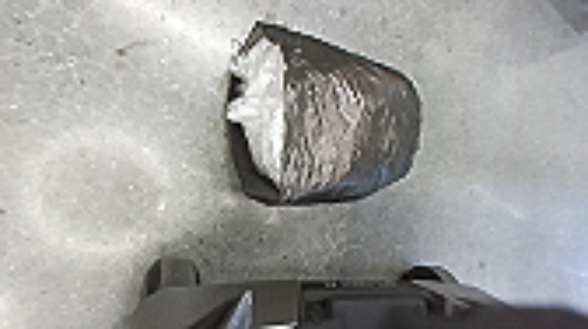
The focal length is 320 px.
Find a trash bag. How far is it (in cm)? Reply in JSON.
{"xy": [323, 120], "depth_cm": 47.9}
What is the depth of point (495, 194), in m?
1.001
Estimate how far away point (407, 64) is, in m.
0.842
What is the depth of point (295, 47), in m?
0.507
